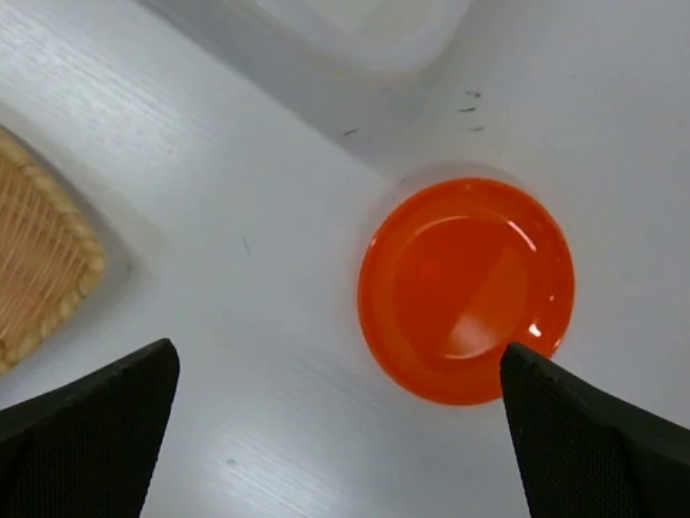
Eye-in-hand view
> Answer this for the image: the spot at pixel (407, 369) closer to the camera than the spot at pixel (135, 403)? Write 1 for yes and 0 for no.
0
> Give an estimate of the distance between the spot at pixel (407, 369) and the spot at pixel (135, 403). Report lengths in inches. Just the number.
10.7
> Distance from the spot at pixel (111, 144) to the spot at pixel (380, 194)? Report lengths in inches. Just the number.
6.5
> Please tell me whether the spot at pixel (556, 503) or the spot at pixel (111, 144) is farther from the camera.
spot at pixel (111, 144)
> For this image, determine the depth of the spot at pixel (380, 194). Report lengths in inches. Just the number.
14.4
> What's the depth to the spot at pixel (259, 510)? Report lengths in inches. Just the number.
14.6
